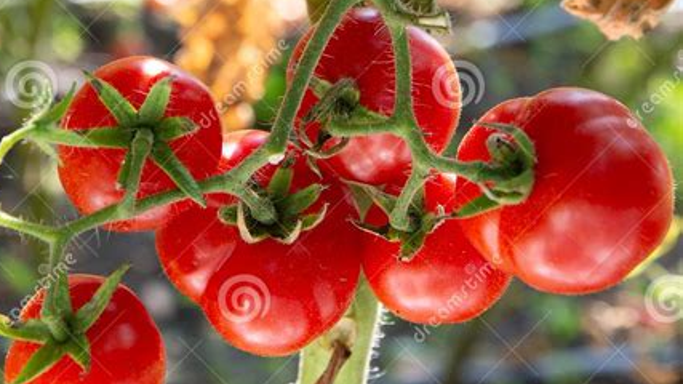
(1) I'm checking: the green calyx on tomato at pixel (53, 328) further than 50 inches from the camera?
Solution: No.
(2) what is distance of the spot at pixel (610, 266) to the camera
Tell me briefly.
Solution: Maybe 19.7 inches.
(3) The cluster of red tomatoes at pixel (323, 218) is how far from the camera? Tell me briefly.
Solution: Maybe 20.8 inches.
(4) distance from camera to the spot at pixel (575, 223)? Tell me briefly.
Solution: Roughly 19.5 inches from the viewpoint.
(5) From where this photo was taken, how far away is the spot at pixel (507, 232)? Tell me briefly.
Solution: 19.7 inches or so.
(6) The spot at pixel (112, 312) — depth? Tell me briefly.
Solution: 20.4 inches or so.
